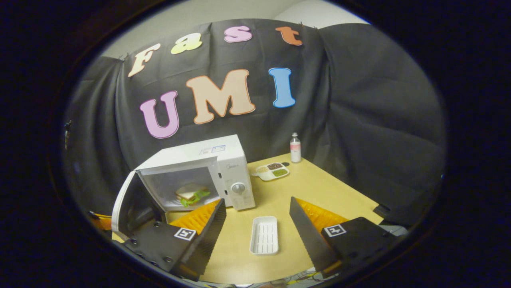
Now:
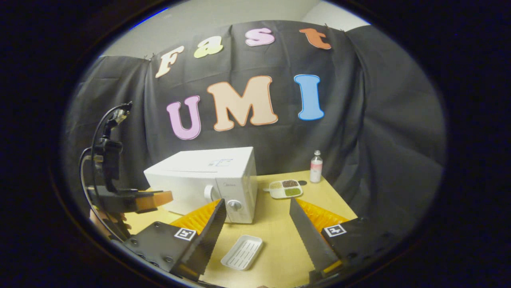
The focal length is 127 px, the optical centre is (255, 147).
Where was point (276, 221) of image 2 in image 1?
[277, 200]
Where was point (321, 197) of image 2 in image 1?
[306, 173]
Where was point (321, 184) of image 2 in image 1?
[303, 163]
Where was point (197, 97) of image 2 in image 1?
[174, 92]
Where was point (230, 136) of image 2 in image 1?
[209, 128]
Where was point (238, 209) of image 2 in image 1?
[243, 192]
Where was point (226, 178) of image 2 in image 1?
[228, 159]
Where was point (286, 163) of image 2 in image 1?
[266, 149]
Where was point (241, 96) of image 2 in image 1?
[220, 88]
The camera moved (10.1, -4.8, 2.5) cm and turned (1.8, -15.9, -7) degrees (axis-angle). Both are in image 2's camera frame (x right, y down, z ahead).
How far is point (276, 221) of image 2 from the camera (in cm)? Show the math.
In image 1: (277, 200)
Lens distortion: too large to triangulate
Estimated depth ≈ 39.4 cm
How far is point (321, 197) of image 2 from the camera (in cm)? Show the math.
In image 1: (306, 173)
Lens distortion: too large to triangulate
Estimated depth ≈ 48.8 cm
